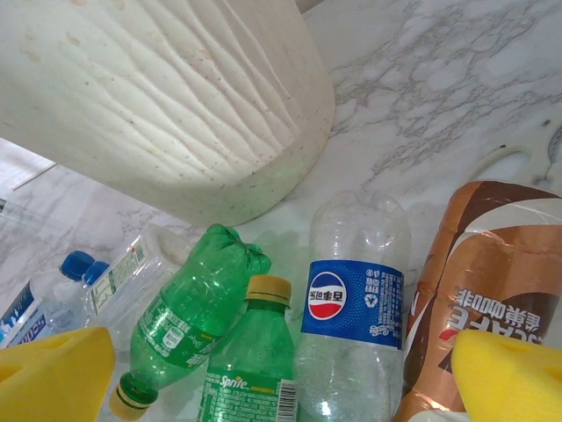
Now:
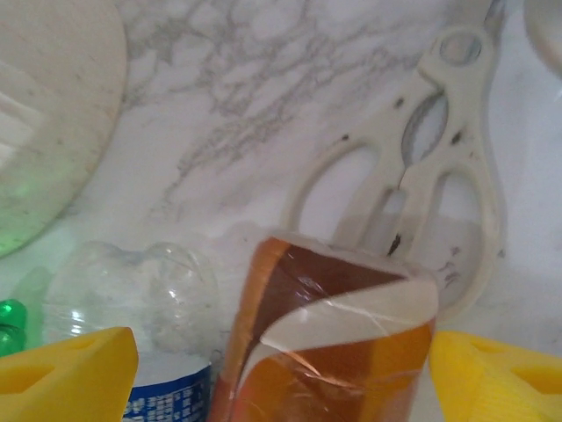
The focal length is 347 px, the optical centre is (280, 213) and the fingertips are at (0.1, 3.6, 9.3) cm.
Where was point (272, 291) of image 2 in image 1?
[472, 204]
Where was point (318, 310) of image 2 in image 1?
[505, 209]
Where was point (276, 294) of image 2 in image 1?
[475, 205]
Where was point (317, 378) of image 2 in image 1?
[503, 244]
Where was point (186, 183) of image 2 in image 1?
[378, 179]
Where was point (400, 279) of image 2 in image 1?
[557, 196]
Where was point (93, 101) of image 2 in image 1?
[320, 126]
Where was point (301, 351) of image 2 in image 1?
[493, 230]
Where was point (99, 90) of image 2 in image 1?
[323, 120]
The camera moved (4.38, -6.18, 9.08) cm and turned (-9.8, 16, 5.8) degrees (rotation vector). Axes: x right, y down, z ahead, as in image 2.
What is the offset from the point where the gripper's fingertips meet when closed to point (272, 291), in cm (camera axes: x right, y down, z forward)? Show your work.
In image 1: (472, 204)
Lens distortion: small
With the camera's turn undone = (472, 204) rotated by (9.8, -16, -5.8) degrees = (358, 134)
Shift in y = 134 - 291 = -157 px
Pixels from centre = 134 - 213 = -79 px
Depth = (focal length * move down - pixels from centre * move ahead) / shift = (347 * (-6.18) - (-79) * 9.08) / (-157) = (-2144.46 - (-717.32)) / (-157) = -1427.14 / (-157) = 9.1 cm
Right of the camera = (x - centre x) * depth / focal length = (272 - 280) * 9.1 / 347 = -0.2 cm
Down from the camera = (y - centre y) * depth / focal length = (291 - 213) * 9.1 / 347 = 2.0 cm
Offset = (right, down, depth) - fingertips = (-0.2, 2.0, 9.1) - (0.1, 3.6, 9.3) = (-0.3, -1.6, -0.2) cm
Between the fingers? maybe
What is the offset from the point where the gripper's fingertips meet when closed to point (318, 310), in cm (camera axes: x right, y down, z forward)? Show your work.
In image 1: (505, 209)
Lens distortion: small
With the camera's turn undone = (505, 209) rotated by (9.8, -16, -5.8) degrees = (385, 137)
Shift in y = 137 - 310 = -173 px
Pixels from centre = 137 - 213 = -76 px
Depth = (focal length * move down - pixels from centre * move ahead) / shift = (347 * (-6.18) - (-76) * 9.08) / (-173) = (-2144.46 - (-690.08)) / (-173) = -1454.38 / (-173) = 8.4 cm
Right of the camera = (x - centre x) * depth / focal length = (318 - 280) * 8.4 / 347 = 0.9 cm
Down from the camera = (y - centre y) * depth / focal length = (310 - 213) * 8.4 / 347 = 2.3 cm
Offset = (right, down, depth) - fingertips = (0.9, 2.3, 8.4) - (0.1, 3.6, 9.3) = (0.8, -1.3, -0.9) cm
Between the fingers? maybe
